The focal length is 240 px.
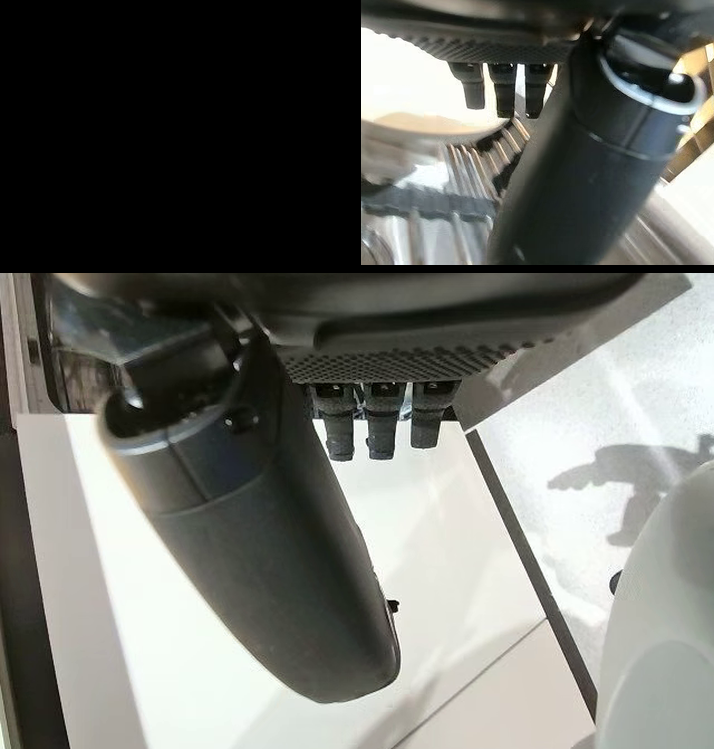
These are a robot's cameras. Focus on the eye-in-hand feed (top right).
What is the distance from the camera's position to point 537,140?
0.064 metres

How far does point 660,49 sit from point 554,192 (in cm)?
4.1

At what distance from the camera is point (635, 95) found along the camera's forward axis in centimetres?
5.1

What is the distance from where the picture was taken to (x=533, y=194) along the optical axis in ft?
0.203

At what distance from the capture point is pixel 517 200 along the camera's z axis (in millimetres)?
65

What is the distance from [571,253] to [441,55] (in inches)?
2.65

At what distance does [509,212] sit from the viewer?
0.068 metres

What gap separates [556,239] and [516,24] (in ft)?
0.177

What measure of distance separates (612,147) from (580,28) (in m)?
0.029

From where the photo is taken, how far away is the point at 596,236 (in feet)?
0.202

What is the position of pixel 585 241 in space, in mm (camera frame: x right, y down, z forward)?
(12, 28, 62)

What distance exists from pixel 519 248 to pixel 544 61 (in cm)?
5.6

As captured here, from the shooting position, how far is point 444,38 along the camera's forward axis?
0.202ft

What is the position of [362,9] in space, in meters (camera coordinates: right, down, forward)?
(-0.036, -0.025, 0.049)

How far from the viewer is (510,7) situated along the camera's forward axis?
4.9 cm

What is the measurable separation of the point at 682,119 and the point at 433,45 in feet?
0.212

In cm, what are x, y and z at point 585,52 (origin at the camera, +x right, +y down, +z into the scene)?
(1.1, -1.9, 5.7)

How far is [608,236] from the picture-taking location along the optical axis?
2.44 inches
